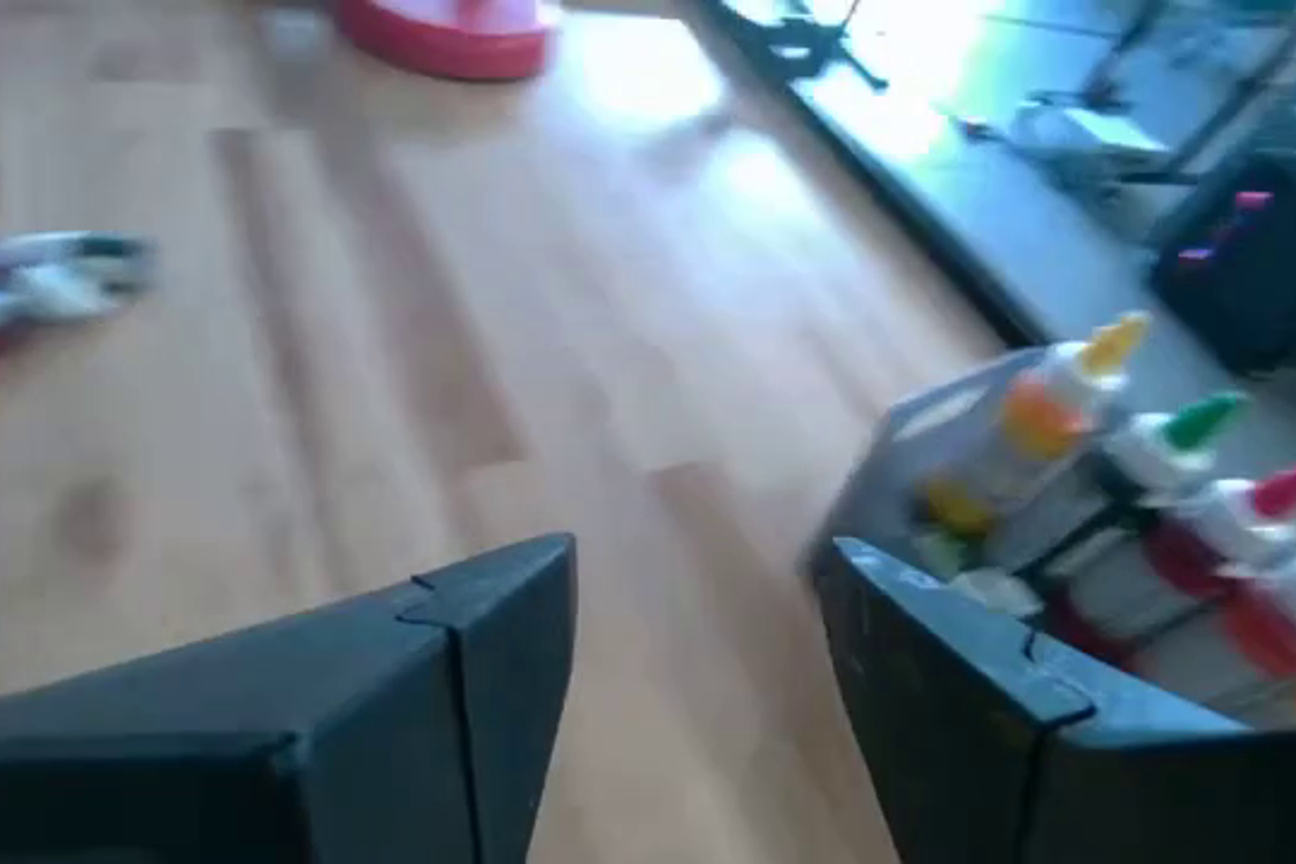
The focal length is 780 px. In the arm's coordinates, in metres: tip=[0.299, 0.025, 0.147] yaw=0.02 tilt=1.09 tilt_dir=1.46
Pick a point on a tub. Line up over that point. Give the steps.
Tub: pixel (1102, 529)
Where the gripper would land: (543, 850)
Error right in the image: about 0.207 m
Error up in the image: about 0.115 m
Image right, in the arm's axes = (cos(yaw), sin(yaw)) = (cos(0.02), sin(0.02)) = (1.000, 0.020)
Image up, in the arm's axes = (-sin(yaw), cos(yaw)) = (-0.020, 1.000)
Move = error right * image right + error up * image up = 0.207 * (1.000, 0.020) + 0.115 * (-0.020, 1.000) = (0.205, 0.119) m
New position = tip + move = (0.299, 0.025) + (0.205, 0.119) = (0.504, 0.144) m
Distance to move = sqrt(0.205^2 + 0.119^2) = 0.237 m
Lined up before the move (within 0.02 m)? 0.237 >= 0.02, so no
